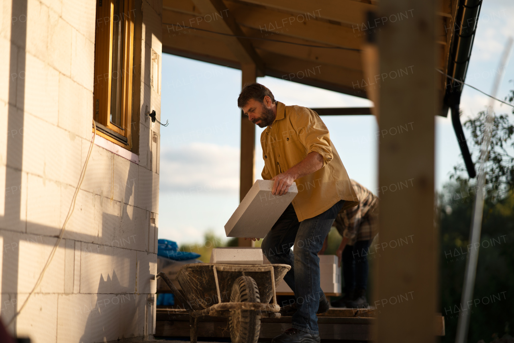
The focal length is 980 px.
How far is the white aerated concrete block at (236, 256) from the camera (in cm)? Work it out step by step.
Edge pixels: (211, 255), (262, 257)
Real size ~ 34.2 cm
Apparent size = sqrt((262 - 211)**2 + (257 - 255)**2) = 51 px
Depth = focal length * real size / apparent size = 980 * 34.2 / 51 = 657.2 cm
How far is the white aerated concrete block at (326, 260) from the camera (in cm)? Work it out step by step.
Edge pixels: (319, 259), (338, 259)
Real size ~ 22.3 cm
Apparent size = 338 - 319 = 19 px
Depth = focal length * real size / apparent size = 980 * 22.3 / 19 = 1150.2 cm
